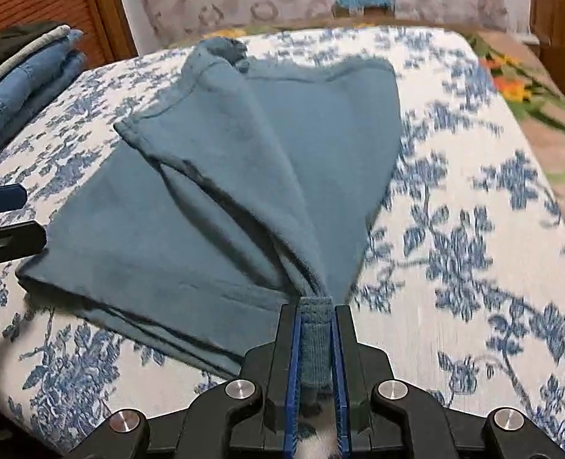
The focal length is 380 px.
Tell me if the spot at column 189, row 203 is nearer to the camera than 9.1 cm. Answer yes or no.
no
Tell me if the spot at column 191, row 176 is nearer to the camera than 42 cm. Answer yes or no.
yes
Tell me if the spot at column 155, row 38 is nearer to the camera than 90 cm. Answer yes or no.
no
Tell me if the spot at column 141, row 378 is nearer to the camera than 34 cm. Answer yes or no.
yes
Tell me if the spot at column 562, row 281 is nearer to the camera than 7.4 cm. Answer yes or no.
no
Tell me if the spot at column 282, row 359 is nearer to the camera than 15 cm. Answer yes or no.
yes
